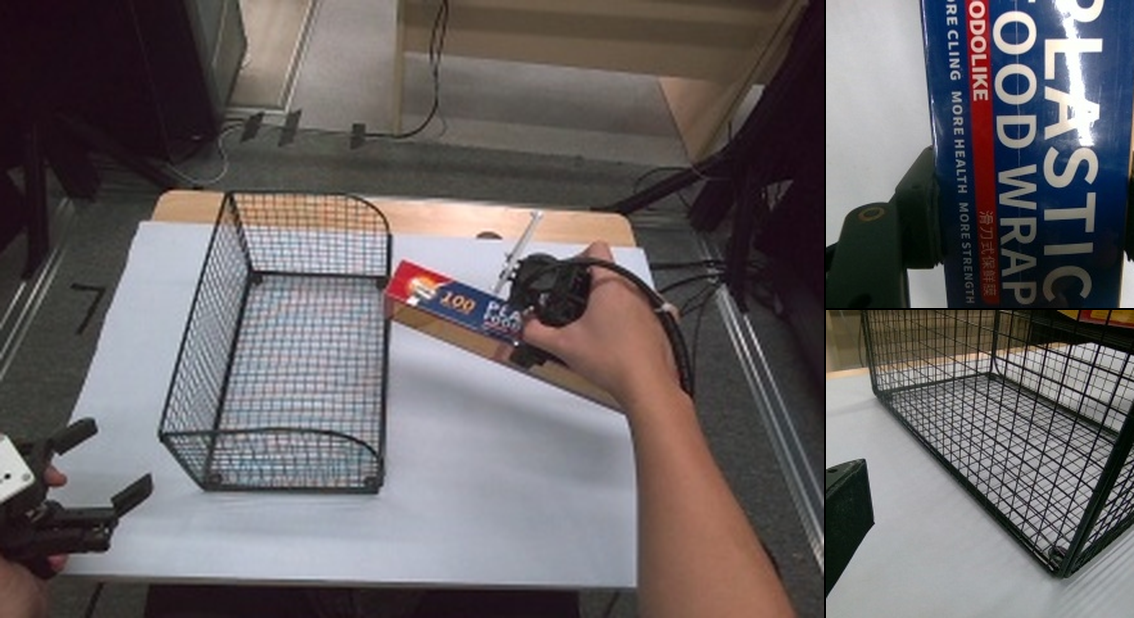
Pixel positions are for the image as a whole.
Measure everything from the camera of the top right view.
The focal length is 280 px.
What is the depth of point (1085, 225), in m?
0.084
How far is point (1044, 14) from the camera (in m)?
0.070
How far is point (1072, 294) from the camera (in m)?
0.088
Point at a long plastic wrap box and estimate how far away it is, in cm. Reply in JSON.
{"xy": [1030, 128], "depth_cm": 7.7}
